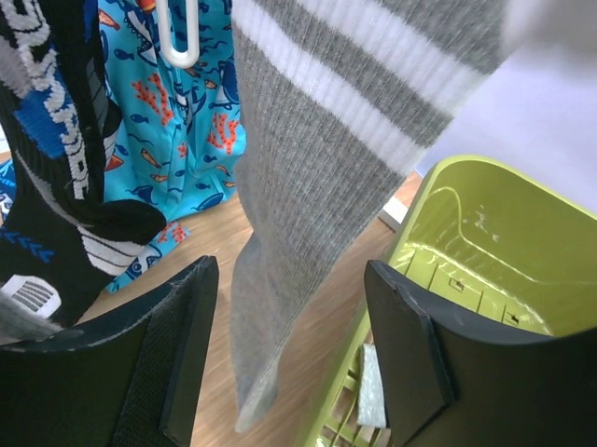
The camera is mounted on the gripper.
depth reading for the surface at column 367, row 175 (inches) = 3.5
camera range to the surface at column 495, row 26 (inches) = 2.3
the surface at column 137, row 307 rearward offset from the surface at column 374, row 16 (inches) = 1.0
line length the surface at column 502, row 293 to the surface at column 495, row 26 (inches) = 18.2
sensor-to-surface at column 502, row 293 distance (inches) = 17.6
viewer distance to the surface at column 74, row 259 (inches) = 10.4
